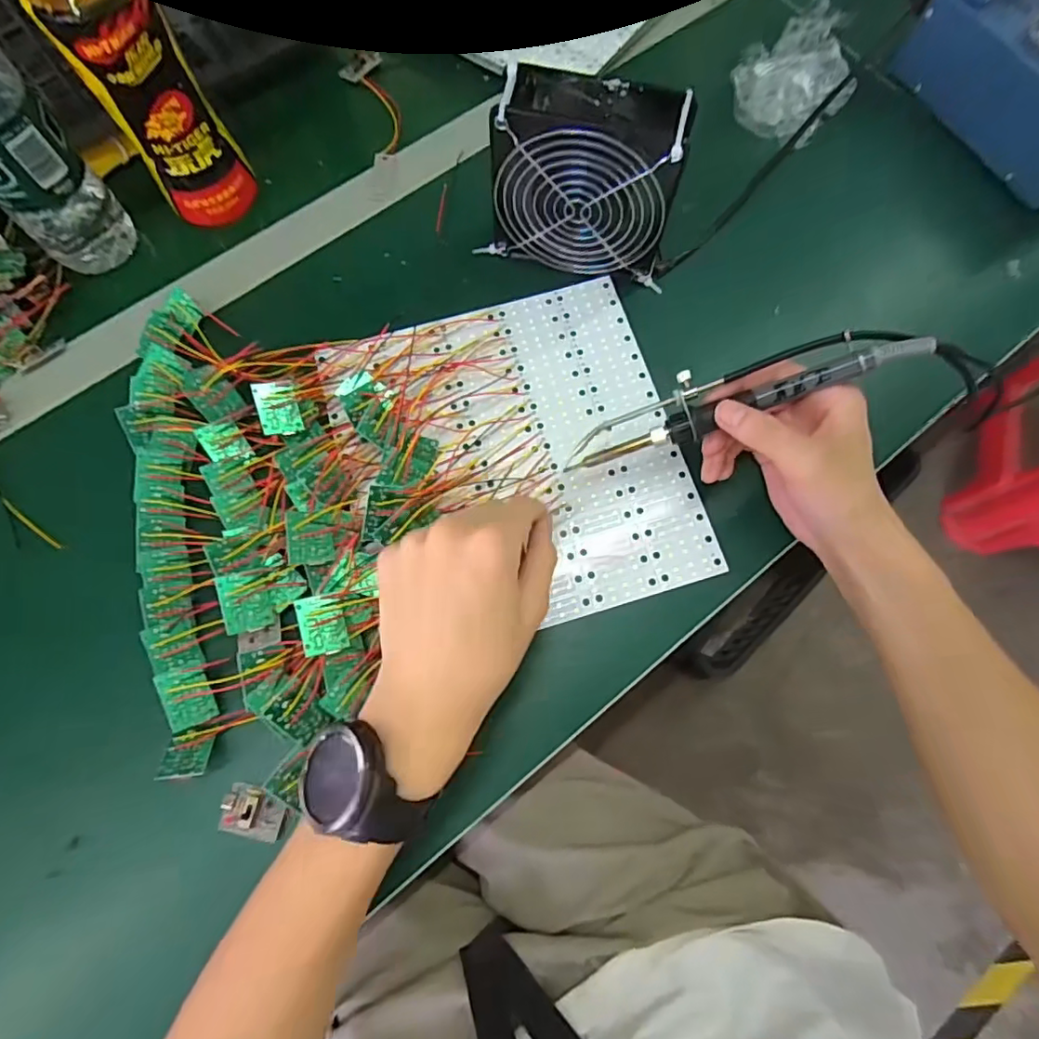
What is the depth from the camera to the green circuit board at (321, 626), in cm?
34.1
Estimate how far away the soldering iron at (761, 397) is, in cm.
33.8
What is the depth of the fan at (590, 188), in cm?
38.3
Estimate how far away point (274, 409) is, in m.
0.38
